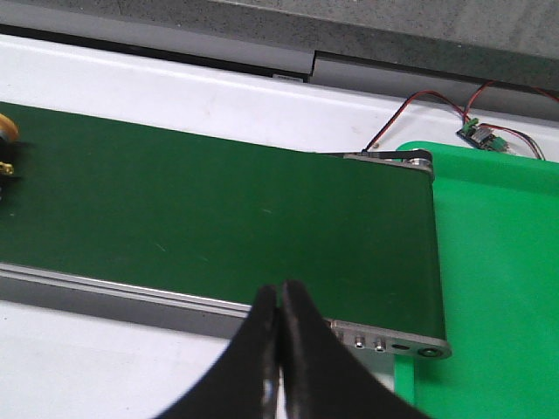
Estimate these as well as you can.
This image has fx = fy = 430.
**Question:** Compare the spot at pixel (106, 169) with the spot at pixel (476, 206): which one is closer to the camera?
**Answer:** spot at pixel (106, 169)

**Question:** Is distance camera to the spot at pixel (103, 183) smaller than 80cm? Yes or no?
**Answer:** yes

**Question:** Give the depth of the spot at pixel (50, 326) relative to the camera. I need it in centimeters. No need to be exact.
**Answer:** 33

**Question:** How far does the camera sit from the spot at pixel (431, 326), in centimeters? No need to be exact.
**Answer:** 28

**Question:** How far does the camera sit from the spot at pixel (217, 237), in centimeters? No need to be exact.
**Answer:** 31

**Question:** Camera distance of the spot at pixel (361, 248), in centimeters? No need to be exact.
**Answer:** 32

